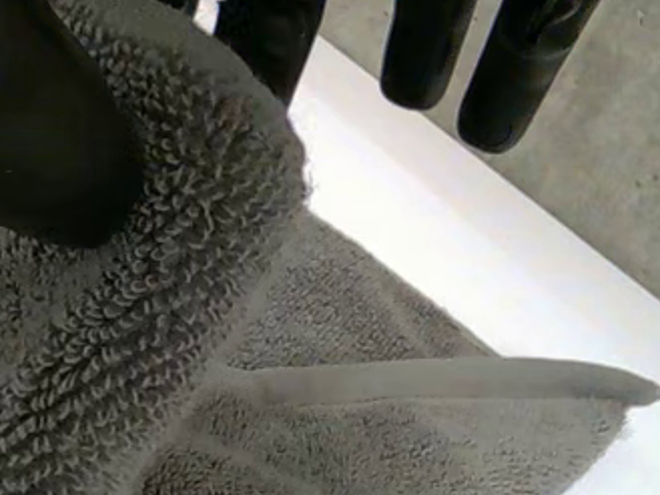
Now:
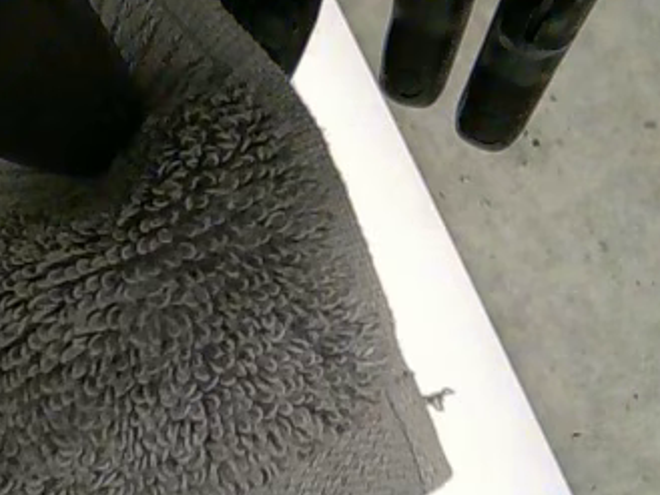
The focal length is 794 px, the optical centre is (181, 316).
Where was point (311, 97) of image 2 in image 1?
[564, 287]
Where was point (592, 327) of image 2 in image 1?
out of view
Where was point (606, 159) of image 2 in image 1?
out of view
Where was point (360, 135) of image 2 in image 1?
[615, 302]
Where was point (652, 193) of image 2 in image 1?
out of view
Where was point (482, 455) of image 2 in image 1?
out of view
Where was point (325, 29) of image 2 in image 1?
[528, 218]
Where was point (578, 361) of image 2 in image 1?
out of view
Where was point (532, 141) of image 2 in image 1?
out of view
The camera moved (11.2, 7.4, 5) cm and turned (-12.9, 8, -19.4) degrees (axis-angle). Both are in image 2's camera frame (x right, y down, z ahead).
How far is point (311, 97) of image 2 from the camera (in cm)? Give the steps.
Same point in image 1: (564, 287)
Lens distortion: small
Without the rotation = (564, 287) rotated by (12.9, -8, 19.4) degrees = (459, 221)
Disparity in x = 459 − 311 = 148 px
Pixels from centre = 459 − 181 = 278 px
Depth = (focal length × move right − pixels from centre × move ahead) / disparity = (794 × 11.2 − 278 × 5) / 148 = (8892.8 − 1390) / 148 = 7502.8 / 148 = 50.7 cm
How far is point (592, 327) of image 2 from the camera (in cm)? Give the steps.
Same point in image 1: out of view, so can't triangulate
Depth by eye ≈ 50.9 cm
